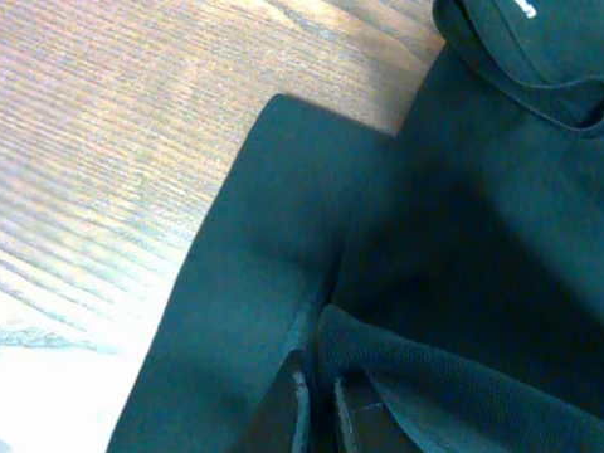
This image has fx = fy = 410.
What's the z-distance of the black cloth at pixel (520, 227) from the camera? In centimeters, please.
The distance from the camera to the black cloth at pixel (520, 227) is 18.5cm.
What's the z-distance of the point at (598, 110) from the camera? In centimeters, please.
The distance from the camera to the point at (598, 110) is 18.4cm.
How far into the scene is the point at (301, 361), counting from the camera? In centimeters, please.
The point at (301, 361) lies at roughly 8.7cm from the camera.
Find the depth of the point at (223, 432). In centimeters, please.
From the lens, the point at (223, 432) is about 17.6cm away.
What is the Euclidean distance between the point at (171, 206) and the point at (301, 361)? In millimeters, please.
A straight line from the point at (171, 206) to the point at (301, 361) would be 136mm long.
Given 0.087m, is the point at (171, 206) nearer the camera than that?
No
